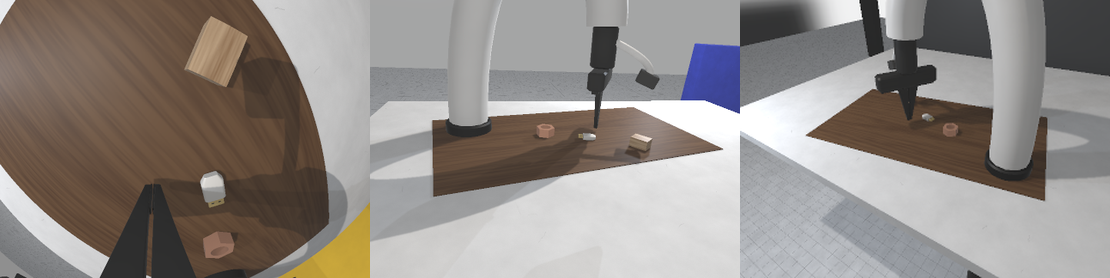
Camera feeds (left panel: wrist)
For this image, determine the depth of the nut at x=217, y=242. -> It's roughly 155mm from the lens.
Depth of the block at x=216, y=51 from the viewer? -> About 85mm from the camera.
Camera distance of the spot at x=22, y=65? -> The spot at x=22, y=65 sits about 83mm away.
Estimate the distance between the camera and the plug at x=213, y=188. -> 131mm from the camera.
